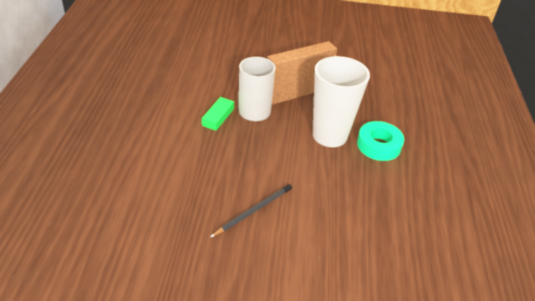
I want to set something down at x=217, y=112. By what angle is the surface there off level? ~1 degree
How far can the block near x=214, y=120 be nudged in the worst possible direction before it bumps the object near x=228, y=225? ~15 centimeters
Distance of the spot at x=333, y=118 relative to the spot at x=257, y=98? ~12 centimeters
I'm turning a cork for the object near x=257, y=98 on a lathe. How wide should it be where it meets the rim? ~5 centimeters
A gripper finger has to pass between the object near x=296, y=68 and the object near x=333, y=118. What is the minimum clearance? ~6 centimeters
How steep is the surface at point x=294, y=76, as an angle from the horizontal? ~90 degrees
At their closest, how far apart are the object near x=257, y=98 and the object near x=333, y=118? ~6 centimeters
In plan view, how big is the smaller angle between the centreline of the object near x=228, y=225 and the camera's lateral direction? ~42 degrees
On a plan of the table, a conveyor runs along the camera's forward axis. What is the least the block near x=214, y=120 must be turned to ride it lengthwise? ~20 degrees
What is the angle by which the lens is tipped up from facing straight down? ~47 degrees
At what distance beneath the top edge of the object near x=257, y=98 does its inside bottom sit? ~8 centimeters
